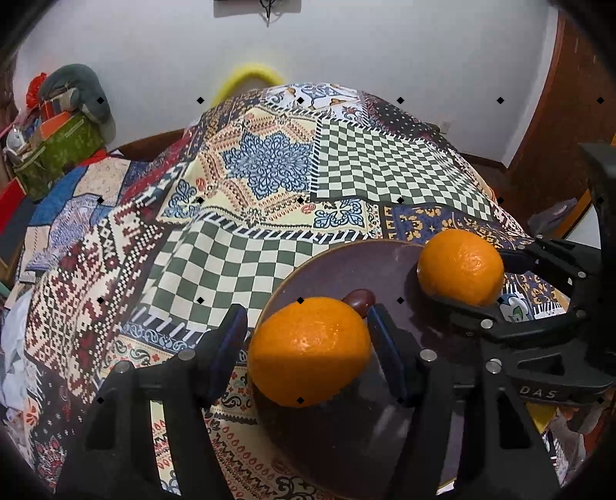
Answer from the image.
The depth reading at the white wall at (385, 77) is 1.021 meters.
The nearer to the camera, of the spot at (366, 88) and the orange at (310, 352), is the orange at (310, 352).
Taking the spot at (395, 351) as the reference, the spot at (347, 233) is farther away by 0.143 meters.
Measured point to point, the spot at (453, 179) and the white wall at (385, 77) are 1.135 meters apart.
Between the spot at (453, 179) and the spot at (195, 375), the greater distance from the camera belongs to the spot at (453, 179).
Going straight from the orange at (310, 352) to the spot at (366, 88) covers 1.405 meters.
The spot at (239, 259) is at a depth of 0.195 meters.
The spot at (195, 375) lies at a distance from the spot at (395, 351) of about 0.071 meters.
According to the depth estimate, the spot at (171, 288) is 0.150 meters from the camera.
